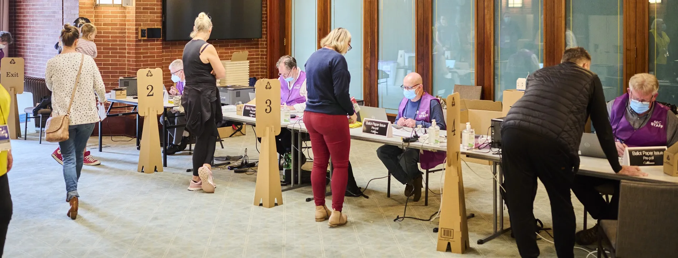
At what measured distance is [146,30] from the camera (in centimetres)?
876

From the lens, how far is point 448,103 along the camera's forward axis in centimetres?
388

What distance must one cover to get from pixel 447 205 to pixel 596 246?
1.02 metres

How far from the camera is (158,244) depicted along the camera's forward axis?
4.22 m

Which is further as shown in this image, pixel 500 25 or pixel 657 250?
pixel 500 25

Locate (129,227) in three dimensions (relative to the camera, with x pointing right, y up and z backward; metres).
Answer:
(-1.50, -0.71, -4.60)

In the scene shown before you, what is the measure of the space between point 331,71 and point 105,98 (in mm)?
2035

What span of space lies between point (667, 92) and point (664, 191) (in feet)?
15.2

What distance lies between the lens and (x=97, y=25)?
8523 mm

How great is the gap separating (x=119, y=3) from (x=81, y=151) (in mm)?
4084

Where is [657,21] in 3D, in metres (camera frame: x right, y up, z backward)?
(3.37, 1.14, -6.80)

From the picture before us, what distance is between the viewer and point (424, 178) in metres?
6.22

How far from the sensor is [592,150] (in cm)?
404

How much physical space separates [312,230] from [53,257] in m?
1.68

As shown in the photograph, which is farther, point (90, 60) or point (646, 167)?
point (90, 60)

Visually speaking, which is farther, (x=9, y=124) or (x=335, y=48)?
(x=9, y=124)

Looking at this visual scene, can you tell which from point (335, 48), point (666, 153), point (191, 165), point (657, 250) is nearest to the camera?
point (657, 250)

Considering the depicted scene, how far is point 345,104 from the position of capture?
4.31 metres

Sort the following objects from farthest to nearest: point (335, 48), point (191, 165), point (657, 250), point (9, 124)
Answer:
1. point (9, 124)
2. point (191, 165)
3. point (335, 48)
4. point (657, 250)

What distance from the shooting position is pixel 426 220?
479cm

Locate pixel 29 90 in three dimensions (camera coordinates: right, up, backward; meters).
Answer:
(-4.70, 0.59, -9.76)

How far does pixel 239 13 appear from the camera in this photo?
9.80 metres

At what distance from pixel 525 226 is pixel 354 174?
303 cm
